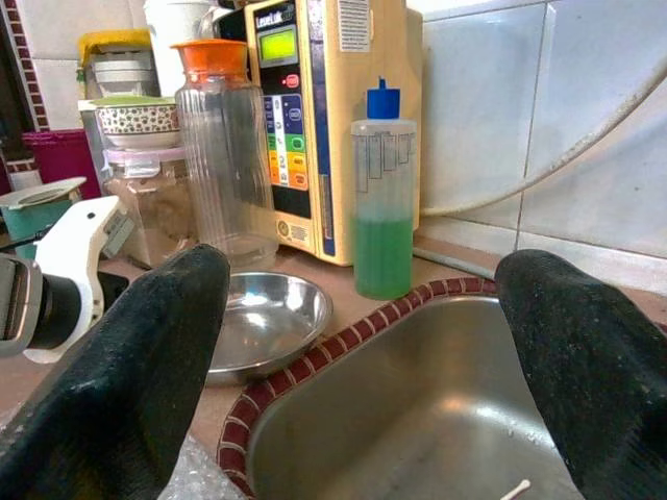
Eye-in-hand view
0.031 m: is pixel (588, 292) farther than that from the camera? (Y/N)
Y
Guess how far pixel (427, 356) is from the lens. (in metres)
That's 0.436 m.
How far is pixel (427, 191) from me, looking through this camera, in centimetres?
Estimated at 55.7 cm.
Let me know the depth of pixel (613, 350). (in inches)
It's roughly 2.4 in from the lens.
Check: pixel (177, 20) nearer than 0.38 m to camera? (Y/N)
N
